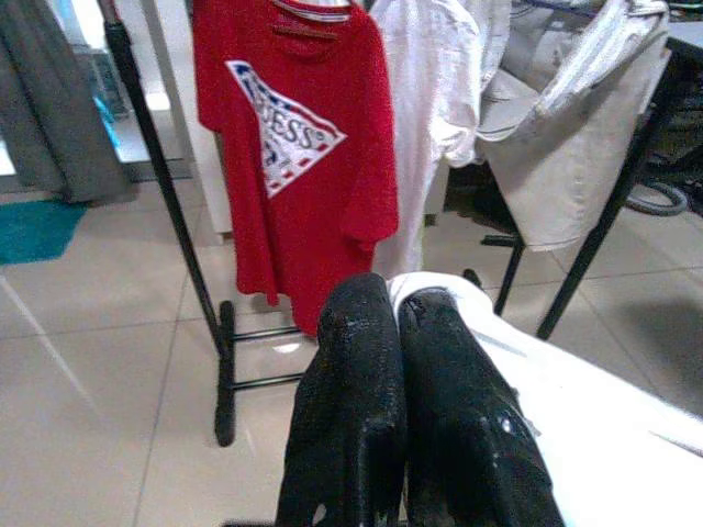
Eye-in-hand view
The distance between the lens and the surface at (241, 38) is 621 mm.
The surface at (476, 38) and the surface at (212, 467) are 848 mm apart.
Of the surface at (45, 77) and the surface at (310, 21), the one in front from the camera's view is the surface at (310, 21).
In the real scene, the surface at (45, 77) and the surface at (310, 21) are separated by 982 mm, point to point.
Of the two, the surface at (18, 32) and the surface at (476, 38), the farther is the surface at (18, 32).
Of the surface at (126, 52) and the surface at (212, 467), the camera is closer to the surface at (126, 52).
